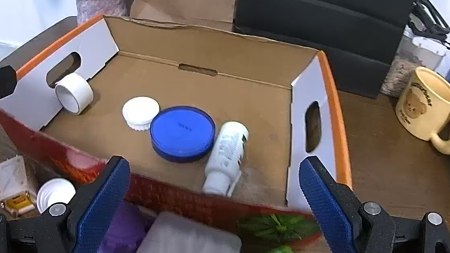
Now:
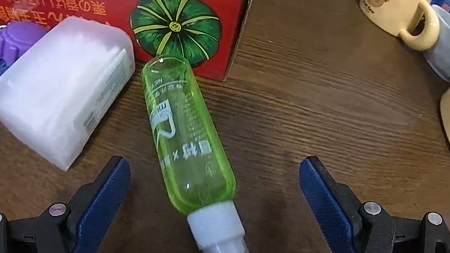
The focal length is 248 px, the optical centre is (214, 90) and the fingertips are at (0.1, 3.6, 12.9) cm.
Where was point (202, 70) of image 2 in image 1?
[295, 243]
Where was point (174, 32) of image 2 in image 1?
[278, 227]
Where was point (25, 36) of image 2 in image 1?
[119, 227]
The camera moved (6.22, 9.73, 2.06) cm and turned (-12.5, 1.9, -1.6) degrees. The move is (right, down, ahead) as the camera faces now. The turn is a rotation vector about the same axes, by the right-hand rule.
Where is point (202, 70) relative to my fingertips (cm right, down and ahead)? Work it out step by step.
In image 1: (295, 243)
Lens distortion: too large to triangulate
Depth ≈ 16.5 cm
Right of the camera = (x − centre x) × depth / focal length = (202 − 214) × 16.5 / 248 = -0.8 cm
Down from the camera = (y − centre y) × depth / focal length = (70 − 90) × 16.5 / 248 = -1.3 cm
Offset = (right, down, depth) − fingertips = (-0.8, -1.3, 16.5) − (0.1, 3.6, 12.9) = (-0.9, -4.9, 3.6) cm
If I closed now, would that point be between the fingertips? no
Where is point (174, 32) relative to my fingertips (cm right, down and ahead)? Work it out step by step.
In image 1: (278, 227)
Lens distortion: too large to triangulate
Depth ≈ 14.5 cm
Right of the camera = (x − centre x) × depth / focal length = (174 − 214) × 14.5 / 248 = -2.3 cm
Down from the camera = (y − centre y) × depth / focal length = (32 − 90) × 14.5 / 248 = -3.4 cm
Offset = (right, down, depth) − fingertips = (-2.3, -3.4, 14.5) − (0.1, 3.6, 12.9) = (-2.4, -7.0, 1.6) cm
If I closed now, would that point be between the fingertips? no
